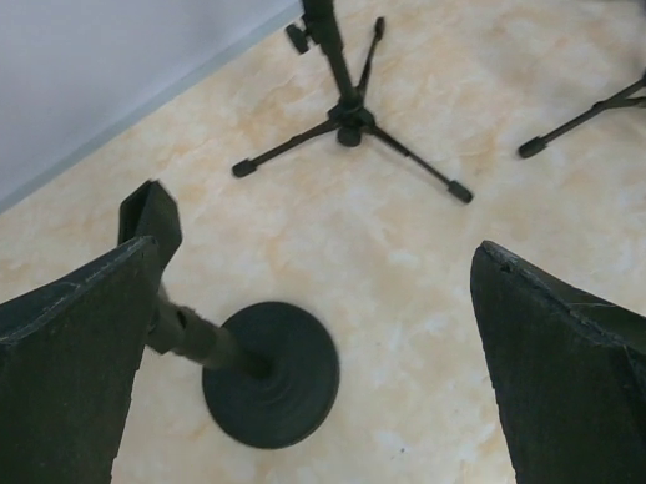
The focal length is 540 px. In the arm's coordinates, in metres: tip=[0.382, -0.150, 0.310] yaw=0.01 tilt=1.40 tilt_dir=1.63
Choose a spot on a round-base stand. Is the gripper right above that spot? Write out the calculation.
Round-base stand: pixel (276, 378)
Spot straight below the gripper: (413, 403)
Error right in the image ≈ -0.099 m
Error up in the image ≈ 0.020 m
Image right, in the arm's axes = (cos(yaw), sin(yaw)) = (cos(0.01), sin(0.01)) = (1.000, 0.010)
Image up, in the arm's axes = (-sin(yaw), cos(yaw)) = (-0.010, 1.000)
Move = error right × image right + error up × image up = -0.099 × (1.000, 0.010) + 0.020 × (-0.010, 1.000) = (-0.099, 0.019) m
New position = tip + move = (0.382, -0.150) + (-0.099, 0.019) = (0.283, -0.131) m
Length of the move = √((-0.099)² + 0.019²) = 0.101 m
Lined up (within 0.02 m)? 0.101 ≥ 0.02, so no
